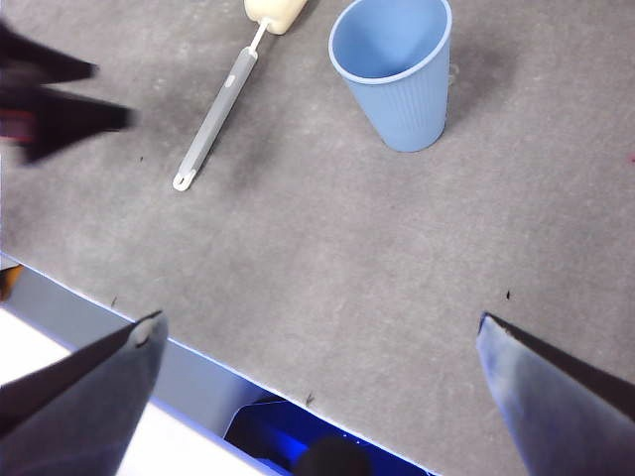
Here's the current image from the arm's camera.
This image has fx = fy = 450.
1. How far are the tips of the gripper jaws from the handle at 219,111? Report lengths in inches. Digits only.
15
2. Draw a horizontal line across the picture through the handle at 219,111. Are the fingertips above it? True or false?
false
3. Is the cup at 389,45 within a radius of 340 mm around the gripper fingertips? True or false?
true
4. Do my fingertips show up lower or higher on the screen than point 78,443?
higher
